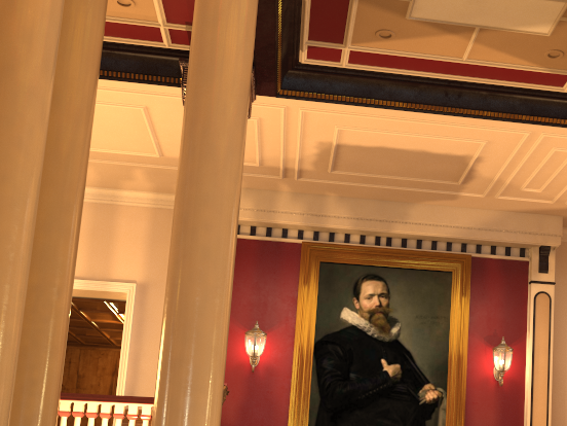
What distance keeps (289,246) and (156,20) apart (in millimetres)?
5320

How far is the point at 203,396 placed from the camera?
15.3 feet

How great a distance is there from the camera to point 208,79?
203 inches

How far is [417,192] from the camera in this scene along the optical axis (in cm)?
1265

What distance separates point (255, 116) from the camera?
10691 mm

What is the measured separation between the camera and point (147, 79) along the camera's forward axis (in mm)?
9133

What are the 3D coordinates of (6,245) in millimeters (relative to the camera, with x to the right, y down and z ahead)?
(-1157, 153, 4059)

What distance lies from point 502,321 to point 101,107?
6322 millimetres

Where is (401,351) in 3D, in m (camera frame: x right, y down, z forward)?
(1.71, 1.99, 12.81)

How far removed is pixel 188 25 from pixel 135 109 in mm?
2440

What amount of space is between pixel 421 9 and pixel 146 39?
266cm

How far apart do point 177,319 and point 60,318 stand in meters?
0.60

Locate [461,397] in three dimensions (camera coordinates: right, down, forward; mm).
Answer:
(2593, 2656, 12581)

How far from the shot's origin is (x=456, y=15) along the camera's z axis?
7.90 metres

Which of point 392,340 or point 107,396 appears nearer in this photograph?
point 107,396

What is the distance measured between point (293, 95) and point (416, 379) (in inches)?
211

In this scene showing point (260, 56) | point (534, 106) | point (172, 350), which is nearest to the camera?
point (172, 350)

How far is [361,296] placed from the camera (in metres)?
13.1

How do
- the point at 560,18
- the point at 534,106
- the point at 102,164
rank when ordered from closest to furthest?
the point at 560,18 < the point at 534,106 < the point at 102,164

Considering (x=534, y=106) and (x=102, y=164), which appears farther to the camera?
(x=102, y=164)

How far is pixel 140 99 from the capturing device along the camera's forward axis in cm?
1056

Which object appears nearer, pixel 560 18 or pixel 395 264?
pixel 560 18

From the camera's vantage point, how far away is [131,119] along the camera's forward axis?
11.1 metres
